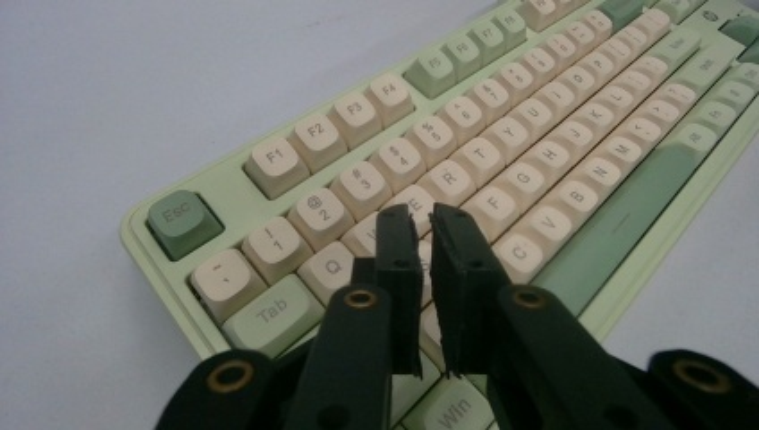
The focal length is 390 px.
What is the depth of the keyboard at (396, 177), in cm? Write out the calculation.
Actual span ≈ 24.6 cm
Edge pixels: (159, 191), (734, 159)
Span in pixels = sqrt((734 - 159)^2 + (191 - 159)^2) = 576 px
Depth = focal length * actual span / span in pixels = 390 * 24.6 / 576 = 16.7 cm
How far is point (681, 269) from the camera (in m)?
0.170
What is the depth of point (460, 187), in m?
0.149
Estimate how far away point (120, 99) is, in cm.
20.4
